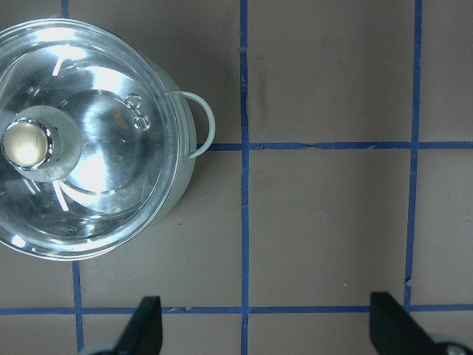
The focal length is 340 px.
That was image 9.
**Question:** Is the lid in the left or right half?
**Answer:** left

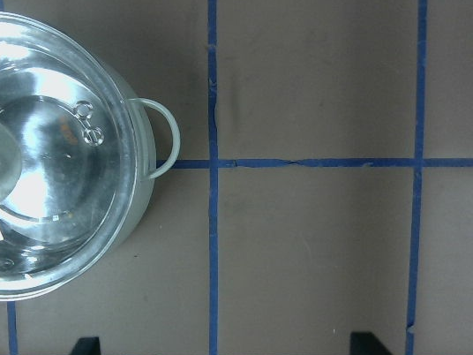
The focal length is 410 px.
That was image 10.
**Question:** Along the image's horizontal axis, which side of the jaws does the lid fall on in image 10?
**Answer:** left

